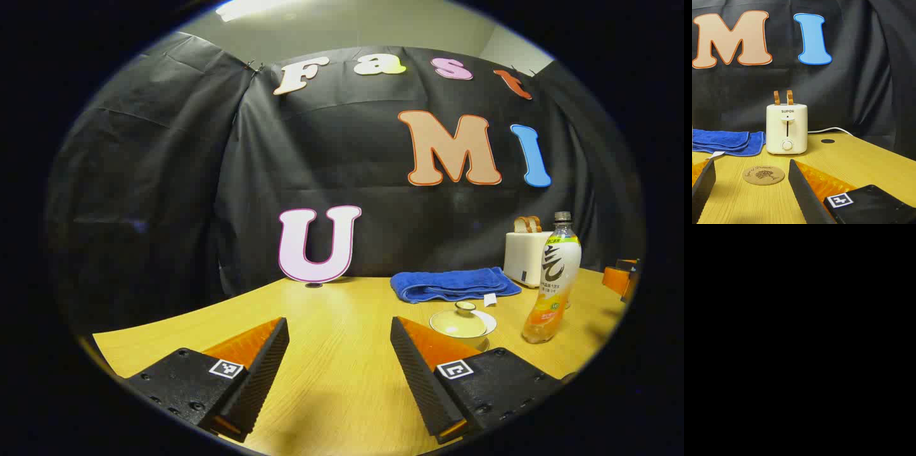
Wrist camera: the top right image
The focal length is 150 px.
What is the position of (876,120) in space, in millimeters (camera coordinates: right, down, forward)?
(410, 61, 770)

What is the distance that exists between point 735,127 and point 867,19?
1.07 m

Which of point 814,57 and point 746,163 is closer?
point 746,163

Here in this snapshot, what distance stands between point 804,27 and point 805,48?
131mm

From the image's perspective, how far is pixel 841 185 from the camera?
0.11 metres

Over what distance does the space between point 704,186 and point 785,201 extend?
0.627 feet

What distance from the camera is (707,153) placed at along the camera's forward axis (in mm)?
407

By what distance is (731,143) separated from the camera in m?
0.49

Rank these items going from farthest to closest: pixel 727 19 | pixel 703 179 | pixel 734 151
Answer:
pixel 727 19, pixel 734 151, pixel 703 179

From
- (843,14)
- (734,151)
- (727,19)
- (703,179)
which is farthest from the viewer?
(843,14)

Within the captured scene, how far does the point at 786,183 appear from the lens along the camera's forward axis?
298 millimetres

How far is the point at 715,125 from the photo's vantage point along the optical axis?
26.35 inches

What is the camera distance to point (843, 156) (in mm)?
454

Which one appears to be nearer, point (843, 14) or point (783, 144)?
point (783, 144)

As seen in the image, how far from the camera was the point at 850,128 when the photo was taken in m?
0.78

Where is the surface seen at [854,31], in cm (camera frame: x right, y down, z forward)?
(32.6, -48.7, 70.9)

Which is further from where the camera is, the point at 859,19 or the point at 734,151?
the point at 859,19

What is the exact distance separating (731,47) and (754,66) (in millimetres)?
153

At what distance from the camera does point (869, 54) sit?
75.7 centimetres

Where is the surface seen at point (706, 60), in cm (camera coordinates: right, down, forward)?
(-43.9, -27.3, 54.4)

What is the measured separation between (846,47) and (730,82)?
638 millimetres

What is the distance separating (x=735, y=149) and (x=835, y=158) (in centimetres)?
32.9

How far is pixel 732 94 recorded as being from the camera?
64.9cm
